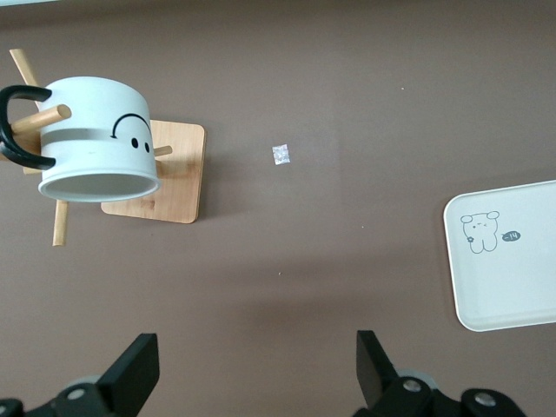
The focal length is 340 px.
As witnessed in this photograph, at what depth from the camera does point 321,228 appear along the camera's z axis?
545 millimetres

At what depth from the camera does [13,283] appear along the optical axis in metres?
0.58

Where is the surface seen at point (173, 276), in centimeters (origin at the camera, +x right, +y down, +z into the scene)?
(-18.0, 10.8, 56.3)

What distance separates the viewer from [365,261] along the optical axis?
542 mm

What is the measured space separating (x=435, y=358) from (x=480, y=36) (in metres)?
0.51

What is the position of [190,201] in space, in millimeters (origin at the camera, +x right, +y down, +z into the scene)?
(-147, -18, 551)

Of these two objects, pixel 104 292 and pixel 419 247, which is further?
pixel 104 292

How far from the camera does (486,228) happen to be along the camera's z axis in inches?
20.73

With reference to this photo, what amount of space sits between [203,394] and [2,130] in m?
0.50

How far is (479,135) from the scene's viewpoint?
1.720ft

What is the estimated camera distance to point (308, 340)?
1.814 feet

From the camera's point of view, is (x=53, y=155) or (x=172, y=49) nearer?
(x=53, y=155)

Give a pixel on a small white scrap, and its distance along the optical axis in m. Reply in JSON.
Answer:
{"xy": [280, 155], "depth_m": 0.544}

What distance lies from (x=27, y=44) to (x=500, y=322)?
2.960 feet

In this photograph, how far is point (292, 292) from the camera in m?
0.55

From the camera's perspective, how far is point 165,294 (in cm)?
56.5

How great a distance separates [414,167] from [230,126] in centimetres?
30.2

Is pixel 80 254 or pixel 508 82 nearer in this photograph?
pixel 508 82
